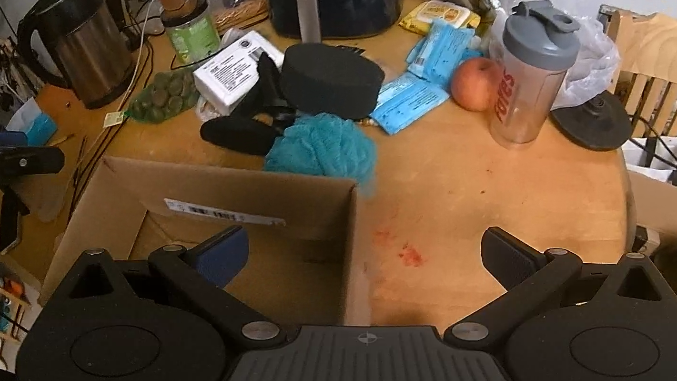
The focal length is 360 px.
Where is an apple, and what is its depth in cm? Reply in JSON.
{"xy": [473, 84], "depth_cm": 46.0}
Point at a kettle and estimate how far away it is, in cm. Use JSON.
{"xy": [80, 41], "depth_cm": 47.7}
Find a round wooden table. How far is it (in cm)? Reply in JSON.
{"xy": [490, 193], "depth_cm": 40.6}
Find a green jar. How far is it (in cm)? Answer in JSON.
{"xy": [187, 26], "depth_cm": 54.7}
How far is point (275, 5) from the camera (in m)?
0.589
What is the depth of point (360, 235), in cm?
21.8
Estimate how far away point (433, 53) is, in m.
0.534
